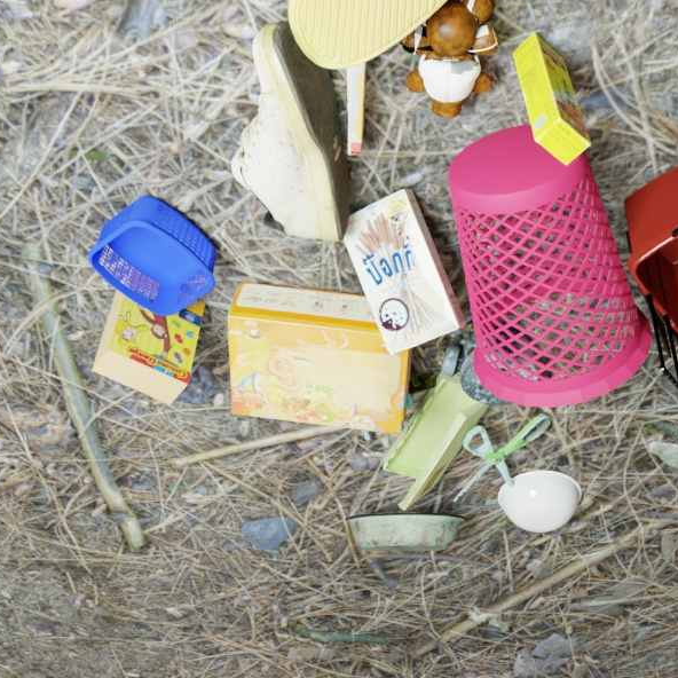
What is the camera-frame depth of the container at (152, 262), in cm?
108.1
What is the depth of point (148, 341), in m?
1.091
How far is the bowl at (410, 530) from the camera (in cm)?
136.4
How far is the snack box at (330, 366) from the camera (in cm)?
115.8
